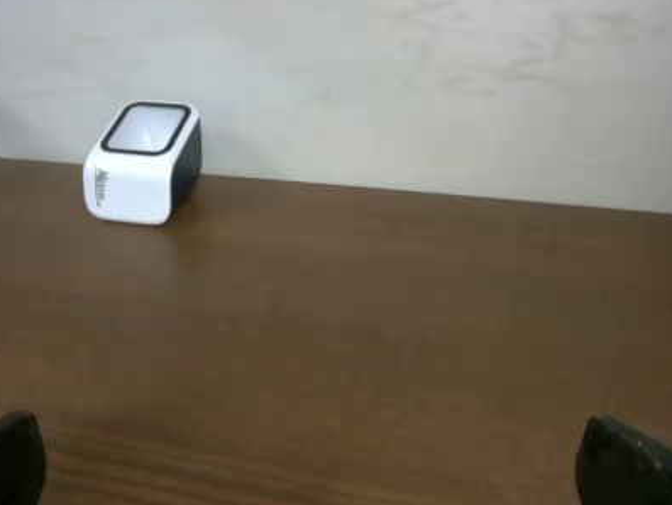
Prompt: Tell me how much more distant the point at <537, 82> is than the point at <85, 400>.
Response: About 0.232 m.

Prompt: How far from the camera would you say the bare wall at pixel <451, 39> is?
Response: About 0.551 m.

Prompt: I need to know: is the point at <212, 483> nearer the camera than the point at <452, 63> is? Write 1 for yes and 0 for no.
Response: 1

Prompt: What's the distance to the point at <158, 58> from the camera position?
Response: About 0.593 m.

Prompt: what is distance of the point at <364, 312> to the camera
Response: About 0.423 m.

